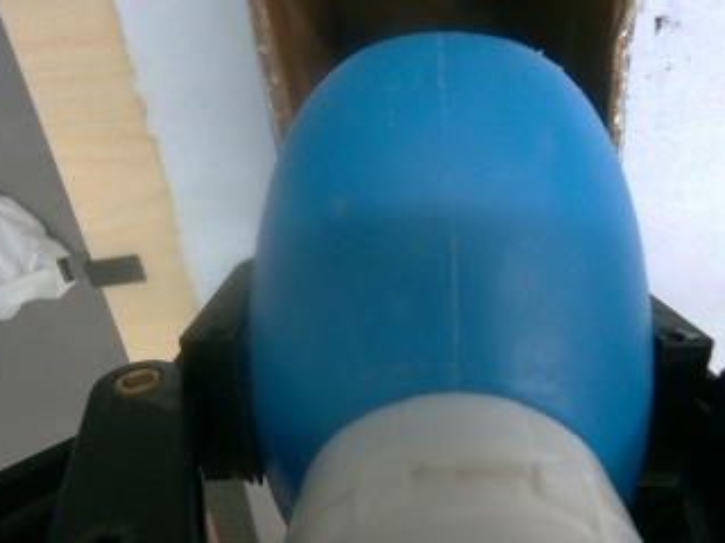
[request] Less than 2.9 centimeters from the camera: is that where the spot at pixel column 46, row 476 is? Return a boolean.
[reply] False
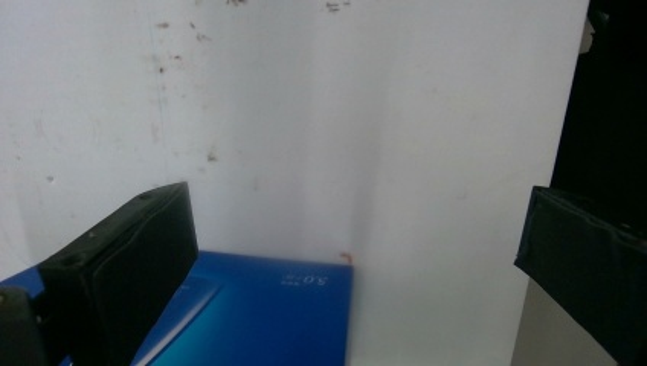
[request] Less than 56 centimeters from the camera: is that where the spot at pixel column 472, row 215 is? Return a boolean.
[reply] True
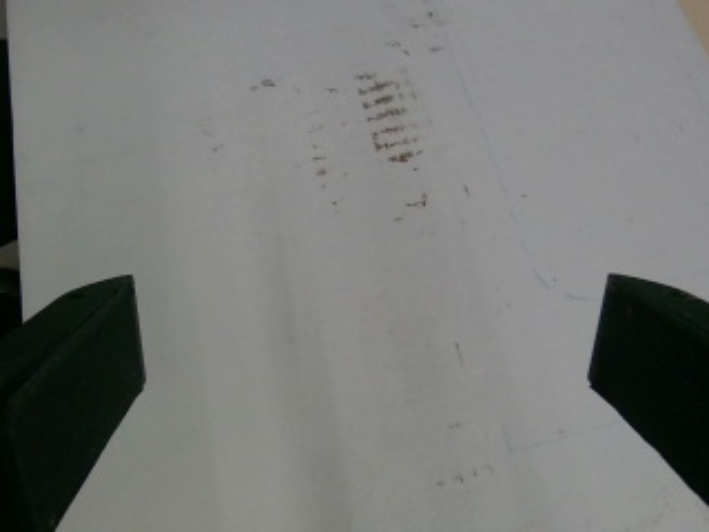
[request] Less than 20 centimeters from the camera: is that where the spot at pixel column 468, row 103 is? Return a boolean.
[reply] False
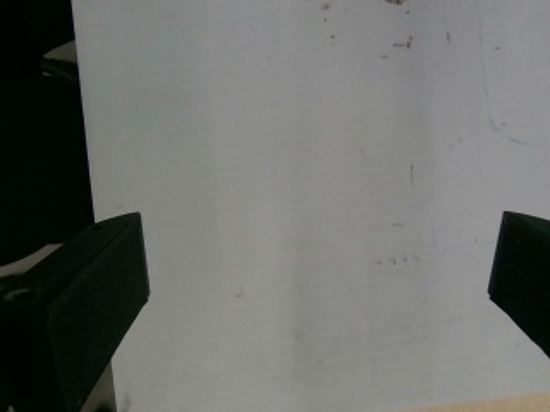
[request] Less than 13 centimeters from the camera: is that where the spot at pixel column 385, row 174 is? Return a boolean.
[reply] False
